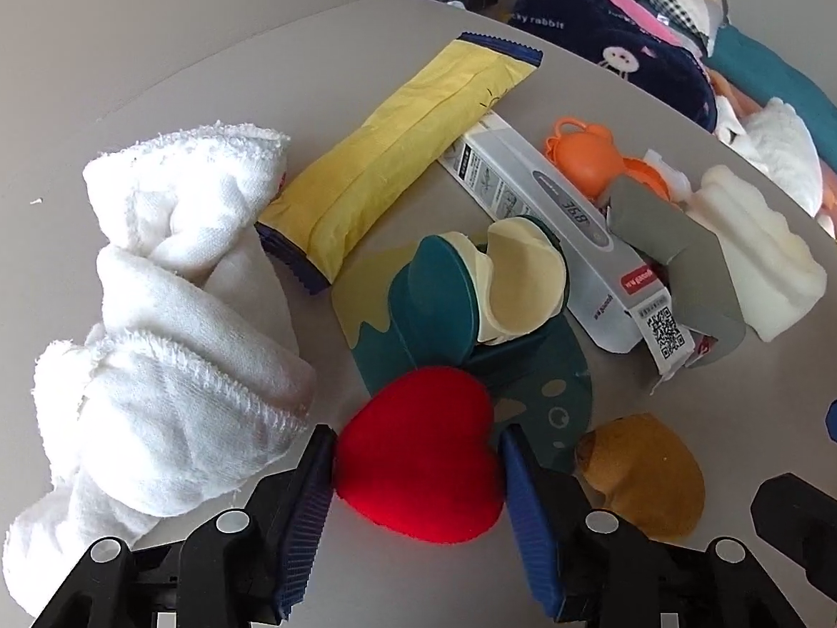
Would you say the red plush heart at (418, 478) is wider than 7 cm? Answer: No
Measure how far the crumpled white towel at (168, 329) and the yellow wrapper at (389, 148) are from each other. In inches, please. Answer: 4.2
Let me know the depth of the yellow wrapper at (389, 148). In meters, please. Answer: 0.153
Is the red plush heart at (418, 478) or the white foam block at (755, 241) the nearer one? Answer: red plush heart
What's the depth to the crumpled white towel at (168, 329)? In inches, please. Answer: 3.3
